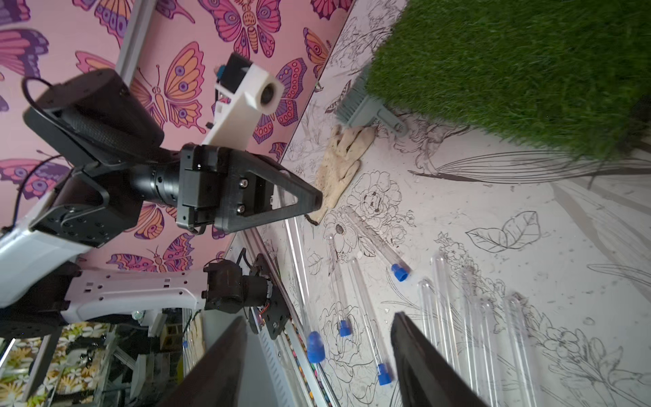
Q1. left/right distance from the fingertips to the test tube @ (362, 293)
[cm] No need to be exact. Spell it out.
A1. right seven centimetres

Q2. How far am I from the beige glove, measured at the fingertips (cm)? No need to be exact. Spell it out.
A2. thirty-eight centimetres

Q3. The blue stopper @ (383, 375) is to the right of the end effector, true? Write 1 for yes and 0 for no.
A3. 1

